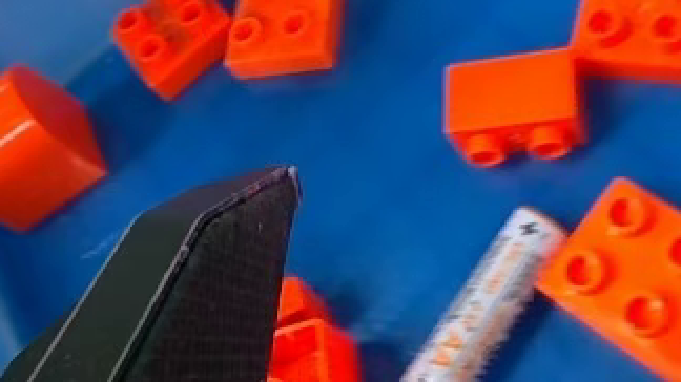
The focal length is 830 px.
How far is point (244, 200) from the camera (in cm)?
8.4
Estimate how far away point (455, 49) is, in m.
0.216
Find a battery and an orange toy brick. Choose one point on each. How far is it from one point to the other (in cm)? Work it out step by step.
Battery: pixel (450, 364), depth ~ 16.6 cm
Orange toy brick: pixel (11, 152), depth ~ 21.3 cm
Gap in the image plane ~ 12.2 cm
Depth gap = 21.3 - 16.6 = 4.7 cm
Straight-line distance = sqrt(gap in the image plane**2 + depth gap**2) = sqrt(12.2**2 + 4.7**2) = 13.1 cm
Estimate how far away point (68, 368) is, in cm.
6.1
